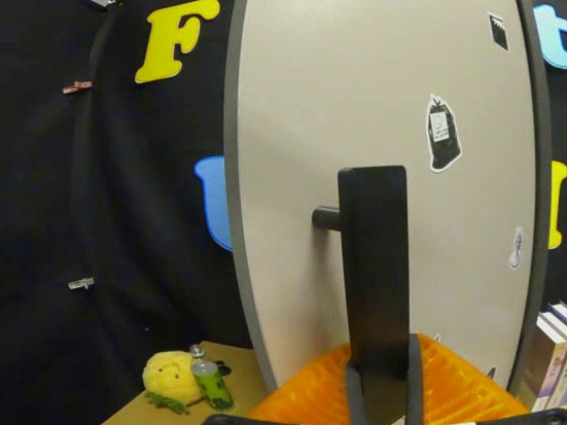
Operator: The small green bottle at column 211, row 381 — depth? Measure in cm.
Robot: 59.0 cm.
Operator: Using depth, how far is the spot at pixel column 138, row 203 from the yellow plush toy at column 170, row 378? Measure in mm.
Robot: 507 mm.
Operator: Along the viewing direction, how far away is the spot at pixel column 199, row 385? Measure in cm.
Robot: 60.7 cm.
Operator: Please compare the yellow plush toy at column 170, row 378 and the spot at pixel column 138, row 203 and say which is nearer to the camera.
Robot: The yellow plush toy at column 170, row 378.
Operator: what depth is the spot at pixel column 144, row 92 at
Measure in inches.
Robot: 33.4 in.
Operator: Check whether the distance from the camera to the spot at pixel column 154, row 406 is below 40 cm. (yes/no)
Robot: No.
